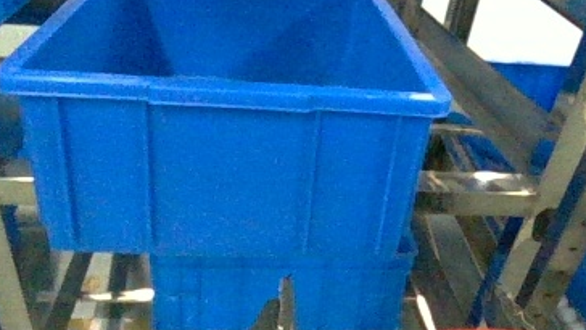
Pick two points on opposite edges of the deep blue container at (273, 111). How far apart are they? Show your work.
Physical span ≈ 32.4 cm
Endpoints: (22, 100), (433, 118)
Span in pixels = √((433 − 22)² + (118 − 100)²) = 411 px
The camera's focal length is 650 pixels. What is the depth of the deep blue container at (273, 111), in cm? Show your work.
Distance from the camera = focal length × physical span ÷ span in pixels = 650 × 32.4 ÷ 411 = 51.2 cm
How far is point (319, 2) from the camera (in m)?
0.927
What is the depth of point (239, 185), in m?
0.549
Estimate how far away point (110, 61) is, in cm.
75.8
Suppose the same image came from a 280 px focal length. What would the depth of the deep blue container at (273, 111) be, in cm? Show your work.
Distance from the camera = focal length × physical span ÷ span in pixels = 280 × 32.4 ÷ 411 = 22.1 cm
